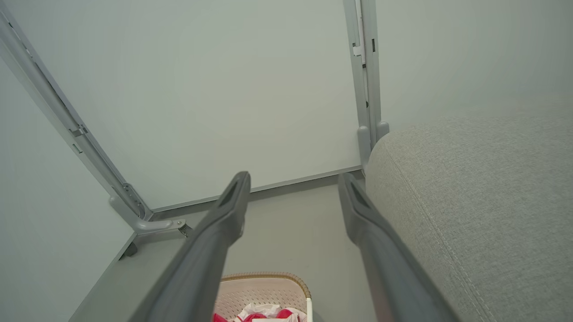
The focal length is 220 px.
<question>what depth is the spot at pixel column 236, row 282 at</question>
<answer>around 48.9 cm</answer>
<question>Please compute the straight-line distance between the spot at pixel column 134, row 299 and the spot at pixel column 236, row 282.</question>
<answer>around 46.5 cm</answer>
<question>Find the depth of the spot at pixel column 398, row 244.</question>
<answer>around 7.0 cm</answer>
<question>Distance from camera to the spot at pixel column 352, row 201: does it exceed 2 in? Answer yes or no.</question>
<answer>yes</answer>
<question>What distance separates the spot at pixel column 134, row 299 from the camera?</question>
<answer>around 68.6 cm</answer>
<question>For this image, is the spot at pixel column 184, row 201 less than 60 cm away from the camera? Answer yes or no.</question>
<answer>no</answer>
